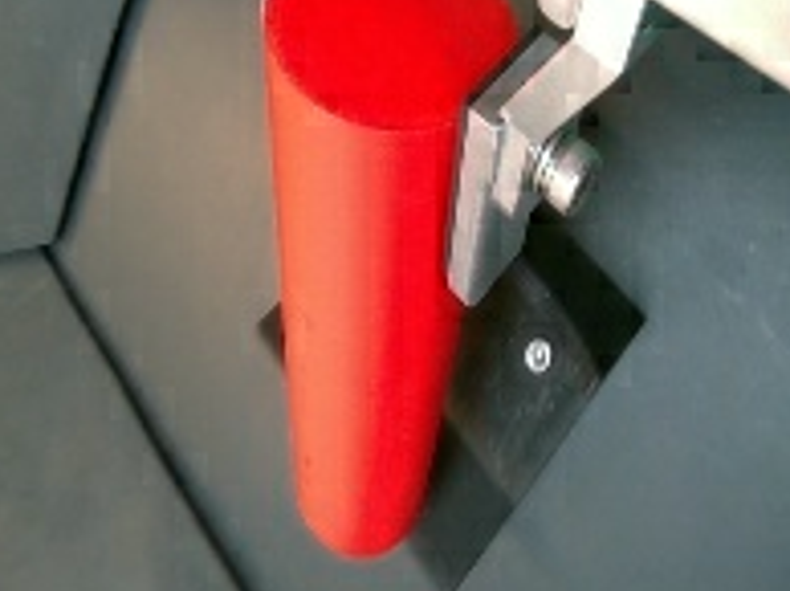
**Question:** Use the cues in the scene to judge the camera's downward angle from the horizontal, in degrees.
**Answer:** 60

